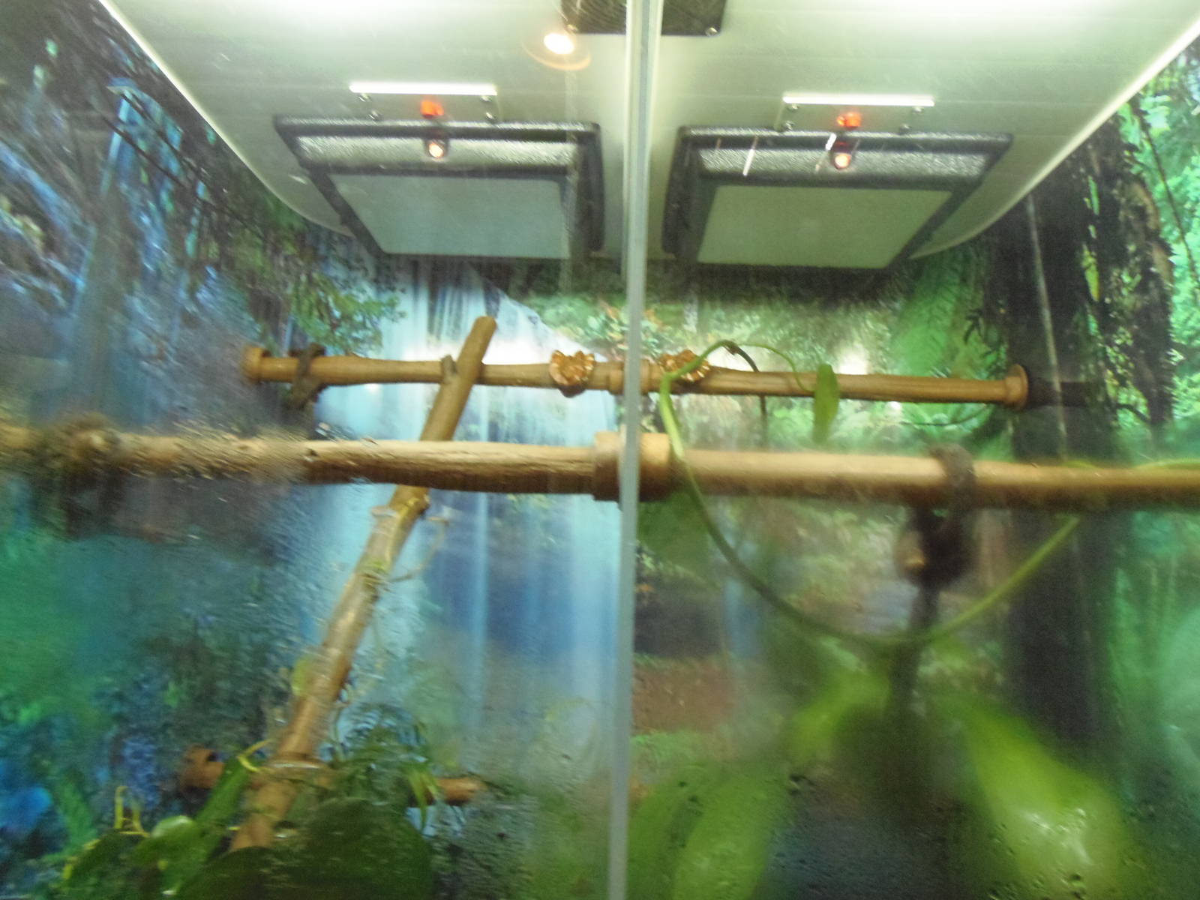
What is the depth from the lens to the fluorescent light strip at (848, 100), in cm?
79.1
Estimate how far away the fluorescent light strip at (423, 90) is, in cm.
79.6
